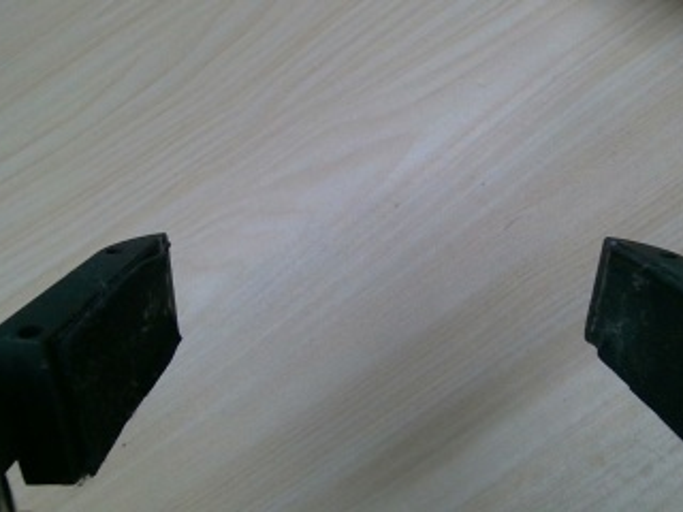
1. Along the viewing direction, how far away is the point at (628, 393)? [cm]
16.8 cm
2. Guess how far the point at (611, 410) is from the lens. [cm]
16.8 cm
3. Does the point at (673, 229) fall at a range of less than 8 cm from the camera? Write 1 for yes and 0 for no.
0
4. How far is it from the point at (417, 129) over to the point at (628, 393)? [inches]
5.5 in
